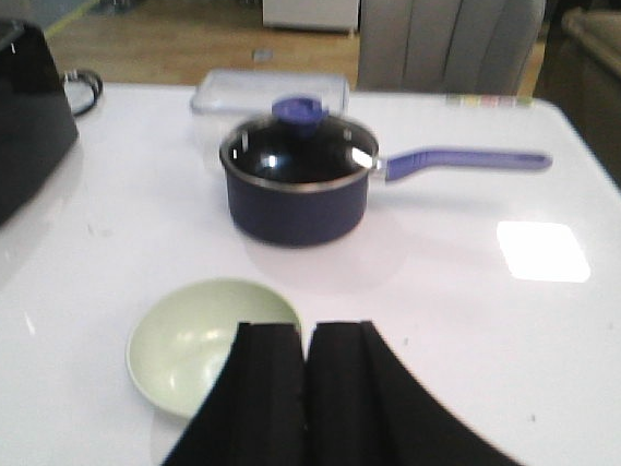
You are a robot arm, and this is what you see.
Question: Range to pixel 451,303?
a: 16.4 cm
b: 53.2 cm
c: 95.6 cm
d: 29.6 cm
Answer: b

Question: Which is farther out, pixel 13,378 or pixel 424,191?
a: pixel 424,191
b: pixel 13,378
Answer: a

Question: what depth is pixel 502,465 at
a: 7.4 cm
b: 14.4 cm
Answer: a

Question: Depth of pixel 515,254 from the viewer?
a: 59.1 cm
b: 190.0 cm
c: 106.0 cm
d: 340.7 cm
Answer: a

Question: What's the distance to pixel 308,170 from the camera position?
a: 205.4 cm
b: 105.4 cm
c: 54.1 cm
Answer: c

Question: how far away is pixel 415,237 from the camera in this shot
a: 60.9 cm
b: 113.1 cm
Answer: a

Question: how far apart pixel 415,237 and pixel 515,254
a: 16.7 cm
b: 10.7 cm
Answer: b

